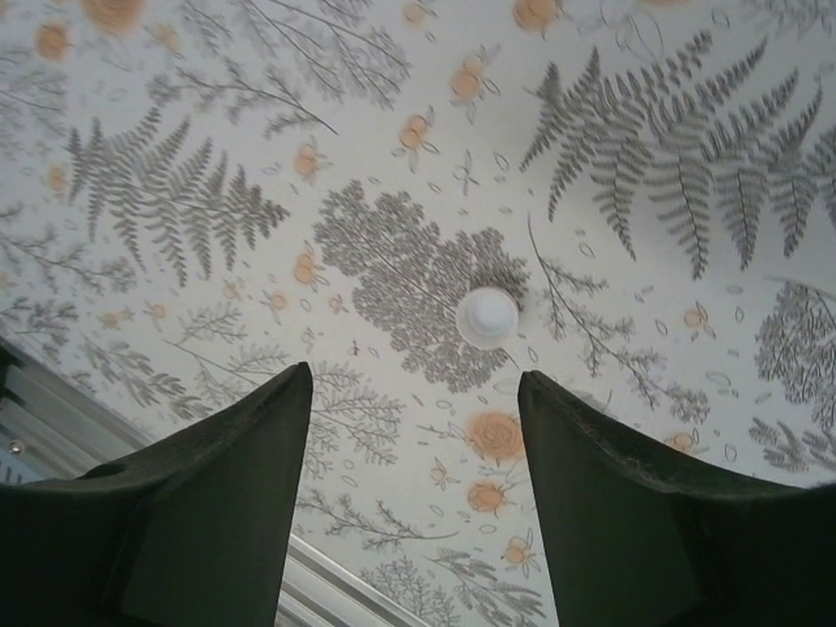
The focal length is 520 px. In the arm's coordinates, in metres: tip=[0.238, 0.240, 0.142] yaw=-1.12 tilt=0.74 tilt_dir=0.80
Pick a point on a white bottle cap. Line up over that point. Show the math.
White bottle cap: pixel (487, 316)
Where the gripper would land: (489, 307)
Gap right in the picture ≈ -0.001 m
Gap up in the picture ≈ -0.004 m
Picture right, in the arm's axes = (cos(yaw), sin(yaw)) = (cos(-1.12), sin(-1.12)) = (0.436, -0.900)
Picture up, in the arm's axes = (-sin(yaw), cos(yaw)) = (0.900, 0.436)
Move = gap right × picture right + gap up × picture up = -0.001 × (0.436, -0.900) + (-0.004) × (0.900, 0.436) = (-0.004, -0.001) m
Target = tip + move = (0.238, 0.240) + (-0.004, -0.001) = (0.234, 0.239) m
Length of the move = √((-0.004)² + (-0.001)²) = 0.004 m
Already lined up (within 0.02 m)? 0.004 < 0.02, so yes
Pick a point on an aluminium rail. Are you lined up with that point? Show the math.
Aluminium rail: pixel (327, 575)
Where the gripper would land: (489, 307)
Gap right in the picture ≈ -0.103 m
Gap up in the picture ≈ -0.185 m
Picture right, in the arm's axes = (cos(yaw), sin(yaw)) = (cos(-1.12), sin(-1.12)) = (0.436, -0.900)
Picture up, in the arm's axes = (-sin(yaw), cos(yaw)) = (0.900, 0.436)
Move = gap right × picture right + gap up × picture up = -0.103 × (0.436, -0.900) + (-0.185) × (0.900, 0.436) = (-0.211, 0.012) m
Target = tip + move = (0.238, 0.240) + (-0.211, 0.012) = (0.027, 0.252) m
Length of the move = √((-0.211)² + 0.012²) = 0.211 m
Lined up (within 0.02 m)? 0.211 ≥ 0.02, so no
